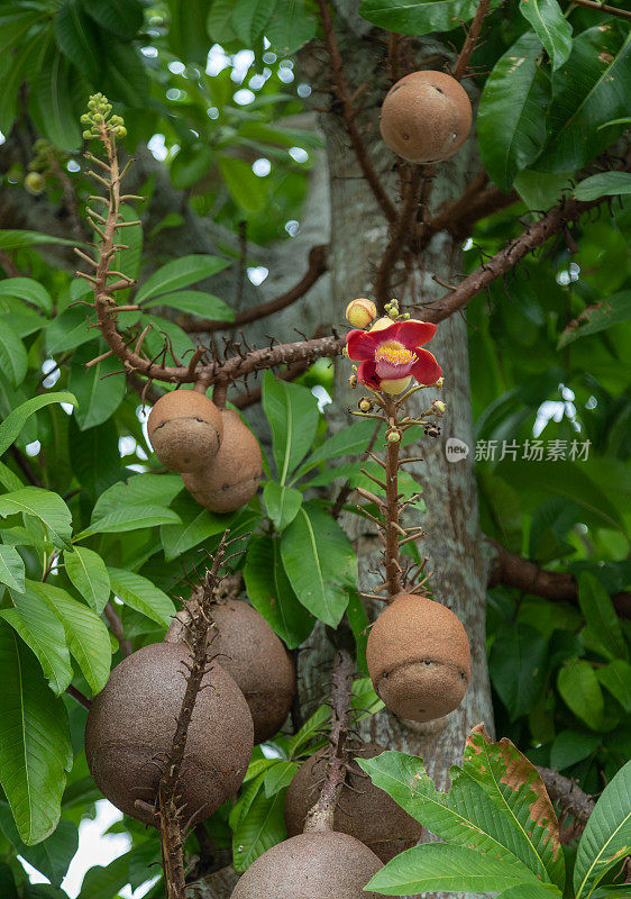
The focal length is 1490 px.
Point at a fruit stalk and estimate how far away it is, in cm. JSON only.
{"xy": [336, 745], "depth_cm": 151.2}
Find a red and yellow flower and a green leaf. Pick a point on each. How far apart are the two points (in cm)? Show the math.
Red and yellow flower: pixel (393, 354), depth ≈ 127.8 cm
Green leaf: pixel (513, 112), depth ≈ 174.4 cm
Difference across the image ≈ 35.4 cm
Depth difference = 174.4 - 127.8 = 46.6 cm
Total distance = √(difference across the image² + depth difference²) = √(35.4² + 46.6²) = 58.5 cm
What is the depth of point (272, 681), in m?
1.589
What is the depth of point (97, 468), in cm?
205.1
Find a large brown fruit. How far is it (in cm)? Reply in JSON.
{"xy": [151, 733], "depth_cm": 140.1}
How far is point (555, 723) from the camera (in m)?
2.085
